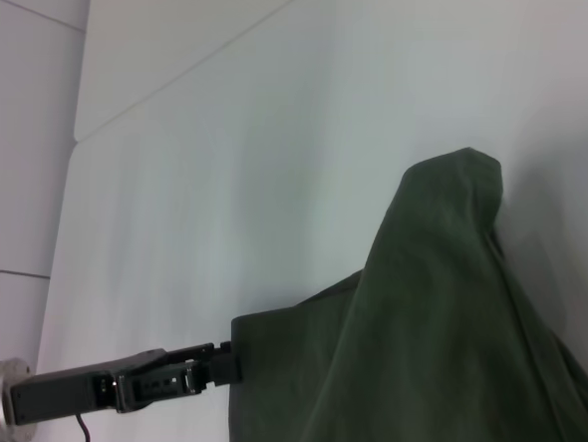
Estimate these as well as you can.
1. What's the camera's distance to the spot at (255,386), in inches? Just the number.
15.9
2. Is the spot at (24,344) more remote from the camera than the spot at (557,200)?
Yes.
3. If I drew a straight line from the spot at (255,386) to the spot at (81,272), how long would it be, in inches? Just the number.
18.4
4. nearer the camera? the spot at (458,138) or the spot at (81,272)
spot at (458,138)
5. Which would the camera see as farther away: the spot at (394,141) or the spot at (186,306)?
spot at (186,306)
